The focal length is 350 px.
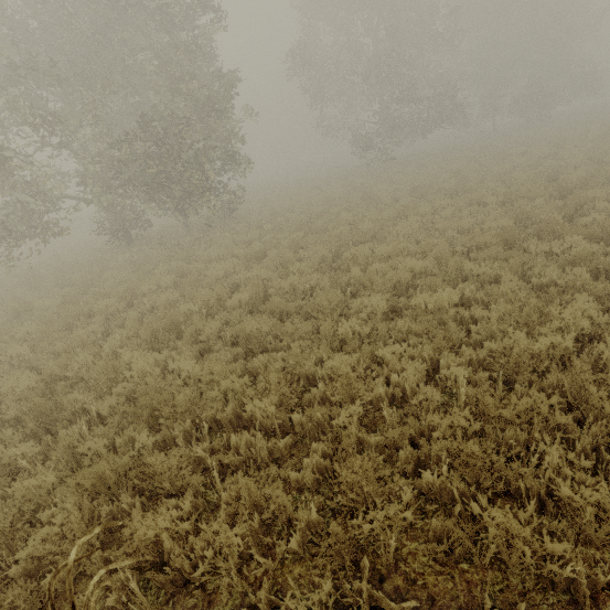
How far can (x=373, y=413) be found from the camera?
4.72 metres

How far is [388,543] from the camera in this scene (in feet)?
10.3

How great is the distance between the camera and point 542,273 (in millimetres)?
6952

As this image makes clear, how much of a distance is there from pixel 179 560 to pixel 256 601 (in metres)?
0.79

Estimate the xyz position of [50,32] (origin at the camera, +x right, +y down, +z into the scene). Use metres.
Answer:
(-10.51, -11.23, 15.10)

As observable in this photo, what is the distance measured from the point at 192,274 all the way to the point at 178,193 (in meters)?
6.13

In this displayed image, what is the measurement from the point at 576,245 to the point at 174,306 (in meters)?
9.67

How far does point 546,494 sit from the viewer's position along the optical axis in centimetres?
326

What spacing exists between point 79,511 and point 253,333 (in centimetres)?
374

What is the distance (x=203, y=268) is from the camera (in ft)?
39.9

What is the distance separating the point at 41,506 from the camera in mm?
4467

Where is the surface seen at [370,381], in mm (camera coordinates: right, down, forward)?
(1000, 1174, 5356)

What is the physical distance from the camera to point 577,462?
125 inches

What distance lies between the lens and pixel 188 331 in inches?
299

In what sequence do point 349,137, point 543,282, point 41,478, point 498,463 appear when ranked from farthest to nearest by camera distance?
1. point 349,137
2. point 543,282
3. point 41,478
4. point 498,463

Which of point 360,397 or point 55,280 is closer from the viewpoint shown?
point 360,397

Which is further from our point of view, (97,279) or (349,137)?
(349,137)

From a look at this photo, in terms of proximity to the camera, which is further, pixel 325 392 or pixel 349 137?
pixel 349 137

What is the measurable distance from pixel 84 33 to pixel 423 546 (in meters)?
18.8

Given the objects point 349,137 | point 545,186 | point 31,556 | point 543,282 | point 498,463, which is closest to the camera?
point 498,463

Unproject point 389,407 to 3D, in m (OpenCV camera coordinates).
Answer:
(1.16, 1.41, 4.77)

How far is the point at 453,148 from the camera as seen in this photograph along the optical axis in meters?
30.2

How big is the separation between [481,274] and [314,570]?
653 centimetres
